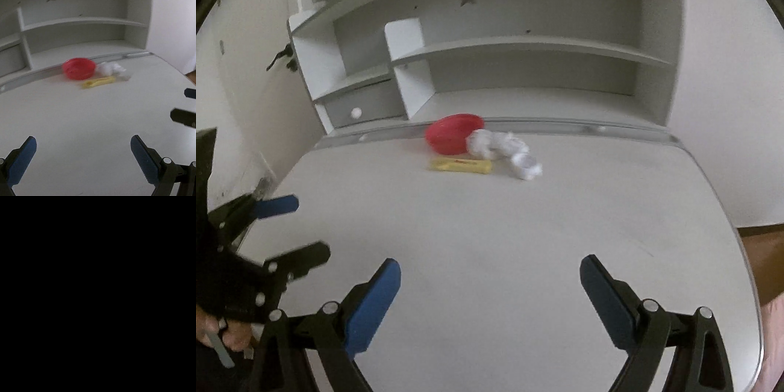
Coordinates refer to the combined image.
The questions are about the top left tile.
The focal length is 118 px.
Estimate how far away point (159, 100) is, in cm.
22.8
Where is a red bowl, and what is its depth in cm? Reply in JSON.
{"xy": [79, 68], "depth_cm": 30.1}
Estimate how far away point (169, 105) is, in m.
0.22
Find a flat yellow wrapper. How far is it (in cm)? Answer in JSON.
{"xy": [99, 82], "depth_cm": 25.6}
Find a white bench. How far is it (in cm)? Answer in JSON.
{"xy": [62, 125], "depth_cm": 19.3}
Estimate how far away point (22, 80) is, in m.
0.29
